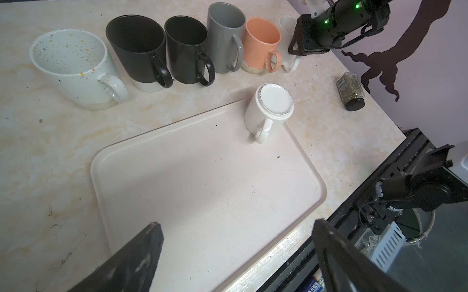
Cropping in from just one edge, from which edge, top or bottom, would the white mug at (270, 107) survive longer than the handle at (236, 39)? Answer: Top
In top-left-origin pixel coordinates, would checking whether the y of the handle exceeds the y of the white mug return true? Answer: No
